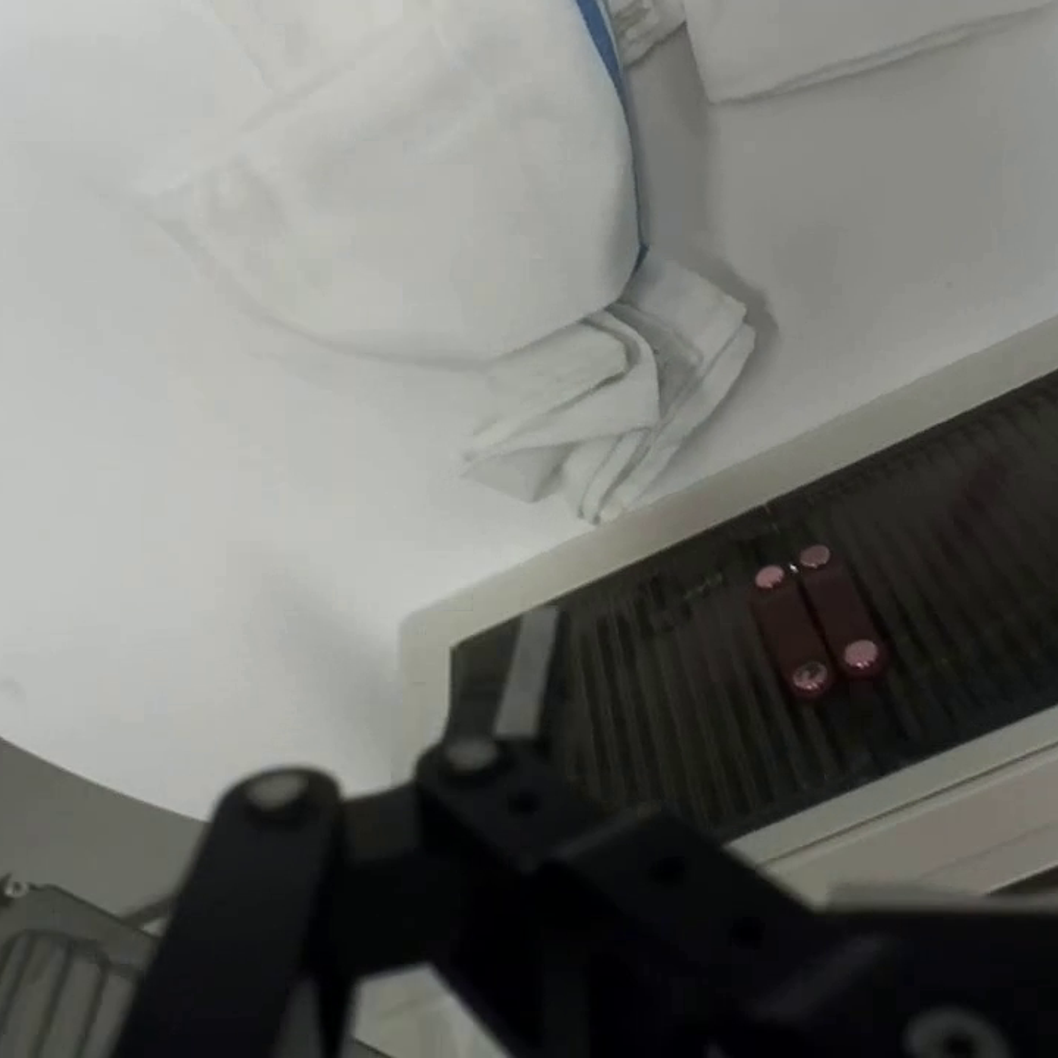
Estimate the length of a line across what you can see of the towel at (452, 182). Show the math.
Actual span ≈ 22.9 cm
Edge pixels: (147, 182), (632, 182)
Span in the image = 632 - 147 = 485 px
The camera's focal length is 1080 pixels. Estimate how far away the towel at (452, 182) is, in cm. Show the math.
Distance from the camera = focal length * actual span / span in the image = 1080 * 22.9 / 485 = 51.0 cm
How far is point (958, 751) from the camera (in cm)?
43.4
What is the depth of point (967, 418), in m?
0.581
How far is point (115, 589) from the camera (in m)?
0.627
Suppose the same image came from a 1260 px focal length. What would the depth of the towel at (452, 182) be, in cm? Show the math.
Distance from the camera = focal length * actual span / span in the image = 1260 * 22.9 / 485 = 59.5 cm
